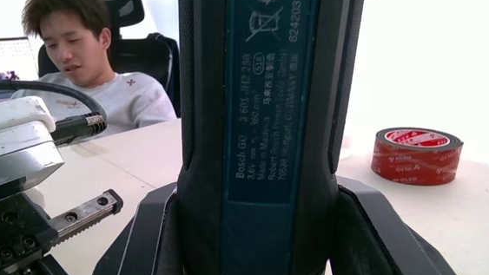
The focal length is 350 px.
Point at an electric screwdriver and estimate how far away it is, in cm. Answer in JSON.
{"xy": [268, 40], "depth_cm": 6.1}
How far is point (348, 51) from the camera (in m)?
0.064
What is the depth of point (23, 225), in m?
0.141
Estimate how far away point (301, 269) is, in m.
0.077
